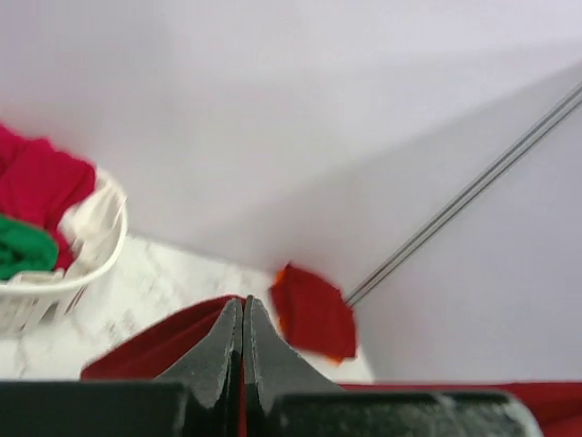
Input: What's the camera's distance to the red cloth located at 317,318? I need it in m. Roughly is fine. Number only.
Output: 1.02
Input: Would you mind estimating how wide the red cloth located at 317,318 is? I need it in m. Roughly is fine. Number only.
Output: 0.24
